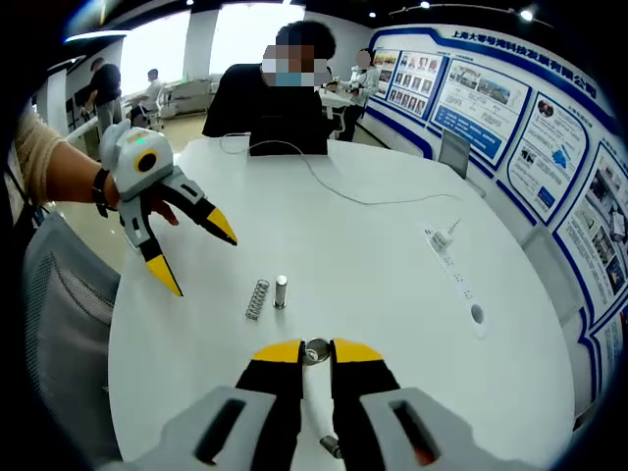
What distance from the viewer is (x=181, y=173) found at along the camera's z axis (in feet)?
0.675

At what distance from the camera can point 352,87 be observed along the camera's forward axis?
1757 millimetres

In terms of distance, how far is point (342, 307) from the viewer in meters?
0.263

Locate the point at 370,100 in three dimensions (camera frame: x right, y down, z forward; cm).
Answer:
(105.8, -285.9, 337.9)

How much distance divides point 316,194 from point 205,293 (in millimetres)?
291

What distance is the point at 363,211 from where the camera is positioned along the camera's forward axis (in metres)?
0.418

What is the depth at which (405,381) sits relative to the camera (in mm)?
200

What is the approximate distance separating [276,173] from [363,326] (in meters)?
0.377

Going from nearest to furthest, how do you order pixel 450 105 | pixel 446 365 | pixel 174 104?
pixel 446 365 → pixel 450 105 → pixel 174 104

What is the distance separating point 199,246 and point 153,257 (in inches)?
4.72

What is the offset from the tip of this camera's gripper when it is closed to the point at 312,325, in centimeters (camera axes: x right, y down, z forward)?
(-1.1, 4.0, 11.3)

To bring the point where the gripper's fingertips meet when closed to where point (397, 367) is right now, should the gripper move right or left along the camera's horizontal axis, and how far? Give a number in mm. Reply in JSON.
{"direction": "right", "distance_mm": 97}

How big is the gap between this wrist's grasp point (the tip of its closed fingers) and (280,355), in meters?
0.050

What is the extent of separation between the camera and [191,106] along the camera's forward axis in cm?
303.6

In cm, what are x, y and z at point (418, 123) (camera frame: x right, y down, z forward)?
(143.1, -169.4, 234.4)

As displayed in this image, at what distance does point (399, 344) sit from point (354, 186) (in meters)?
0.364

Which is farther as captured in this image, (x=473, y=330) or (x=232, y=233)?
(x=473, y=330)

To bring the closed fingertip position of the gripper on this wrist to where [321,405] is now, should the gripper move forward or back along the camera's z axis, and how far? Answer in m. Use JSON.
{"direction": "forward", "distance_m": 0.046}

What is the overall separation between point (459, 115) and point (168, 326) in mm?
2817

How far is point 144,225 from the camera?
0.538 ft

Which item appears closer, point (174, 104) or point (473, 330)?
point (473, 330)

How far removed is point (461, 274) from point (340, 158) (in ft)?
1.499

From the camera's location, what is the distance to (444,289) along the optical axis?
1.032 ft

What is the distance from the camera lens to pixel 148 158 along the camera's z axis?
14.3 cm

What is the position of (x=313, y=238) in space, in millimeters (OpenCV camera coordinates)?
(-7, -5, 337)

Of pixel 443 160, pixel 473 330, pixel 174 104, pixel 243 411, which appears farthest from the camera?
pixel 174 104

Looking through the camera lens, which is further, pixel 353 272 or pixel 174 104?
pixel 174 104
